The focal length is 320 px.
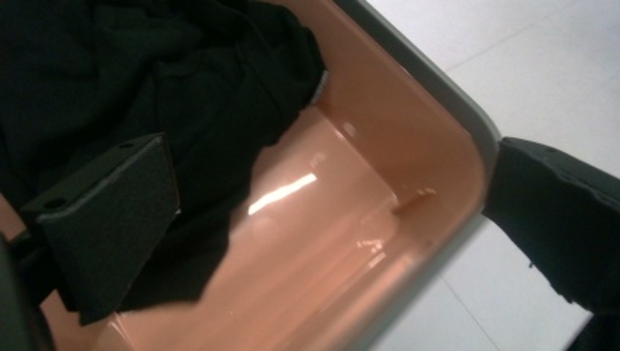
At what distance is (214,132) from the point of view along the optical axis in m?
0.158

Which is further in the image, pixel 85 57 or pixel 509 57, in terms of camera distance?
pixel 509 57

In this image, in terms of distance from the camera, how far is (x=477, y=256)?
0.697ft

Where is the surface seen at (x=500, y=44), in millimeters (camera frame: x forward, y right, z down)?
(313, 189, -130)

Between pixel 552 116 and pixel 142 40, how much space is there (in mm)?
330

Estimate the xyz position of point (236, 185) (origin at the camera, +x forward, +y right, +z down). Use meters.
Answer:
(0.167, -0.039, 0.005)

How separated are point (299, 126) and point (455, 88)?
0.109 meters

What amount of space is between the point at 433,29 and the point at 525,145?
10.43 inches

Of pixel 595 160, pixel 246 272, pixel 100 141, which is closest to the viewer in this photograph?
pixel 100 141

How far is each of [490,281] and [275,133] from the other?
16.9 centimetres

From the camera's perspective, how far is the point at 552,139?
27.2cm

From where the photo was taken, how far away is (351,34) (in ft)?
0.582

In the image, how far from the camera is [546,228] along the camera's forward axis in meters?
0.073

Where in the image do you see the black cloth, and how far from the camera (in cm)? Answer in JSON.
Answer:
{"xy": [146, 72], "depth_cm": 16.7}

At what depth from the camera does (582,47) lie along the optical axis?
33.8 cm

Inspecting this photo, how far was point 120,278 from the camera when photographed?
0.066 meters

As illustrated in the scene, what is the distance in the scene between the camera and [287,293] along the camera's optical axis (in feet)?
0.583

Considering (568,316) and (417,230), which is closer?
(417,230)
